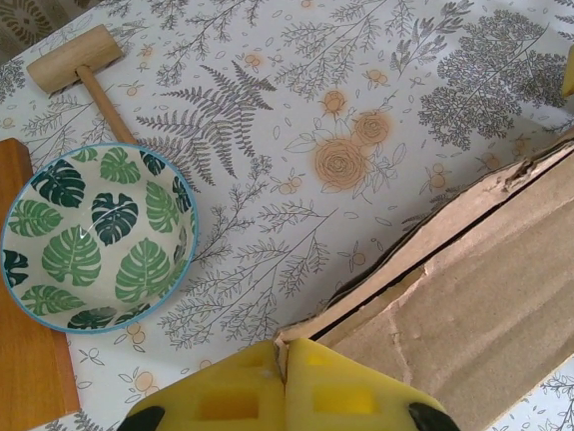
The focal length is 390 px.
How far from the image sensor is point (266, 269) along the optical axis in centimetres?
28.6

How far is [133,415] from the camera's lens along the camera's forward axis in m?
0.061

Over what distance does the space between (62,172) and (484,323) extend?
0.998 feet

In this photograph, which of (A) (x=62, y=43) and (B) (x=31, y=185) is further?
(A) (x=62, y=43)

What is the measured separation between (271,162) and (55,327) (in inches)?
7.30

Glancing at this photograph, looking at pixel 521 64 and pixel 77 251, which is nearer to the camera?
pixel 77 251

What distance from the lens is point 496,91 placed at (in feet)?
1.084

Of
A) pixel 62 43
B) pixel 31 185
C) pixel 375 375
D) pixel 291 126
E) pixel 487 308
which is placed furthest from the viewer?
pixel 62 43

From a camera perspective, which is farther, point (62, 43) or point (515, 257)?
point (62, 43)

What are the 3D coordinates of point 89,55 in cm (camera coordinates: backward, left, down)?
(-31.7, 16.4, -13.2)

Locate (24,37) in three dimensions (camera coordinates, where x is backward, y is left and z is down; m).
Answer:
(-0.355, 0.244, -0.165)

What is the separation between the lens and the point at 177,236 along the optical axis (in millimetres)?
274

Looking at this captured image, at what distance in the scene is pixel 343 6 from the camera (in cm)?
35.9

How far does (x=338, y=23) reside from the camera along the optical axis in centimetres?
35.3

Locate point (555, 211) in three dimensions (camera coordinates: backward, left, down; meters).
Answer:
(-0.291, -0.200, -0.003)

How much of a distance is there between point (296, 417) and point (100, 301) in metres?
0.237

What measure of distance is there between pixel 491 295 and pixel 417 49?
0.708 ft

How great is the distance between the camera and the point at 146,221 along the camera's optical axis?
0.285 meters

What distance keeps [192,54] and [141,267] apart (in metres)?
0.193

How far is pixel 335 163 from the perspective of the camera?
0.311m

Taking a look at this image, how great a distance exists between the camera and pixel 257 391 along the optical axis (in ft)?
0.228

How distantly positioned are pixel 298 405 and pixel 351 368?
1.6 cm

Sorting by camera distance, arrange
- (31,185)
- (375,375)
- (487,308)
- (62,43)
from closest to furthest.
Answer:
(375,375), (31,185), (487,308), (62,43)
